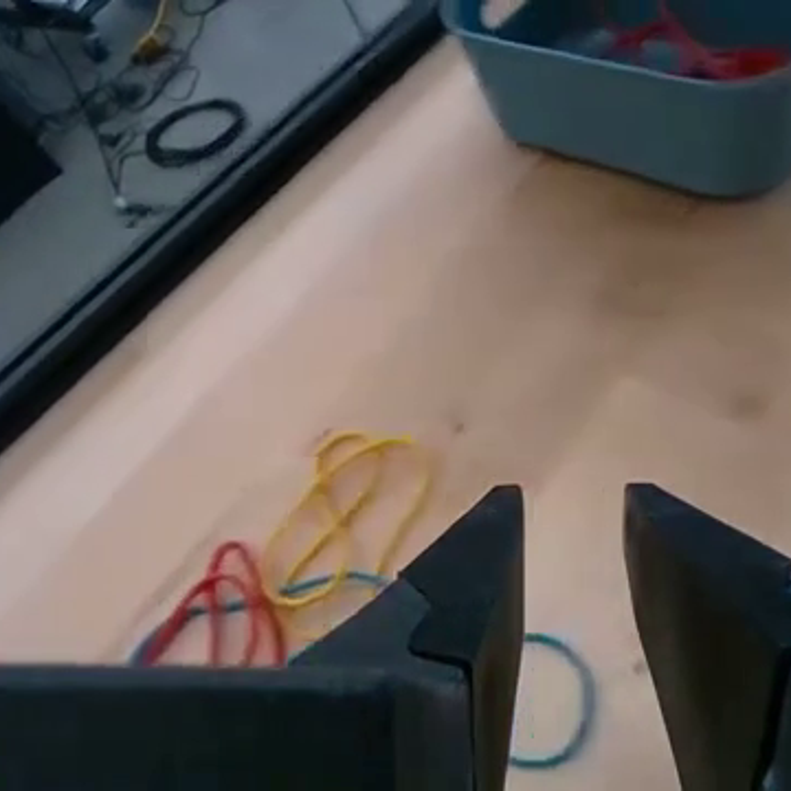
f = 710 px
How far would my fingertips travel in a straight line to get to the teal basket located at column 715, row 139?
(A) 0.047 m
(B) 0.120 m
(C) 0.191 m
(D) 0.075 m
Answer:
(C) 0.191 m
